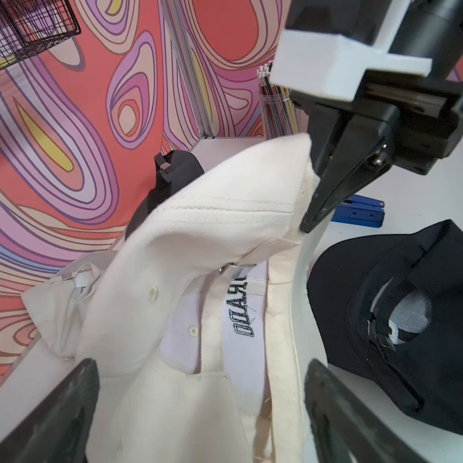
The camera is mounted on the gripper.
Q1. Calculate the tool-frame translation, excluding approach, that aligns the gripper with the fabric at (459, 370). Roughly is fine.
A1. right by 262 millimeters and down by 148 millimeters

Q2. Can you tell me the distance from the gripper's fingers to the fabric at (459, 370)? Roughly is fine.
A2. 319 millimeters

